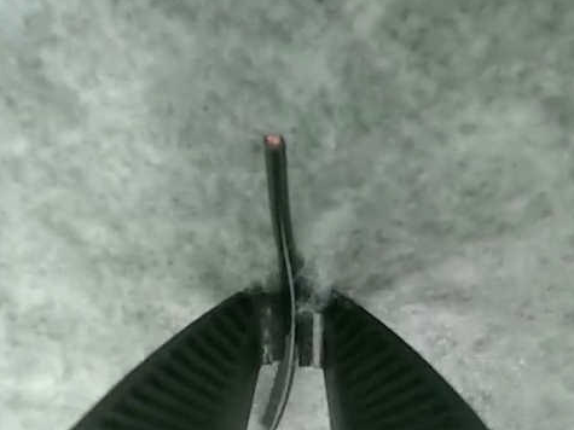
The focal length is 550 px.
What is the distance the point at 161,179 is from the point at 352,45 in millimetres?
47

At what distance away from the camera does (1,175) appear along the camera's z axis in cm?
11.5

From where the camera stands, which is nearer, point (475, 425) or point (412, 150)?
point (475, 425)

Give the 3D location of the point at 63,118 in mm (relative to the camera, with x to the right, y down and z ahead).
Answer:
(-43, -18, 107)

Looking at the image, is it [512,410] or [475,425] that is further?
[512,410]

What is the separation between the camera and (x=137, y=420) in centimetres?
8.7

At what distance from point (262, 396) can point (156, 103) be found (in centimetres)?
8.1

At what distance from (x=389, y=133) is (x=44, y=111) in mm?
66

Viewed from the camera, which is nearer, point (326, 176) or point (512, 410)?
point (326, 176)

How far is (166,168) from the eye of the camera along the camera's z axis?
0.111m

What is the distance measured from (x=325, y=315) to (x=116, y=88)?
0.063 meters

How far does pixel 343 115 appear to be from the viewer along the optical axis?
0.102m

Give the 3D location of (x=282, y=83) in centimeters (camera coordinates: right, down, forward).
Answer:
(-0.1, -2.4, 10.0)

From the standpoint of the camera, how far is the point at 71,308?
0.133m

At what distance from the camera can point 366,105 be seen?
0.101 m

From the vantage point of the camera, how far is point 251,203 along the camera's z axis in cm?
11.4

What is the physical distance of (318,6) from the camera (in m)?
0.092

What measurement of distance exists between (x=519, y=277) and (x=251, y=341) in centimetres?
6.0

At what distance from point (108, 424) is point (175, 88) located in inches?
2.28

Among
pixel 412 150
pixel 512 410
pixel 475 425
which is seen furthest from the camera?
pixel 512 410

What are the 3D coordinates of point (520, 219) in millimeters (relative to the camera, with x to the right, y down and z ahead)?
(48, 1, 111)

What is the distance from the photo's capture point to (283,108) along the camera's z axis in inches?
4.04

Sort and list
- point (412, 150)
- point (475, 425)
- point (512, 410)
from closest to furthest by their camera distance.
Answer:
point (475, 425) → point (412, 150) → point (512, 410)
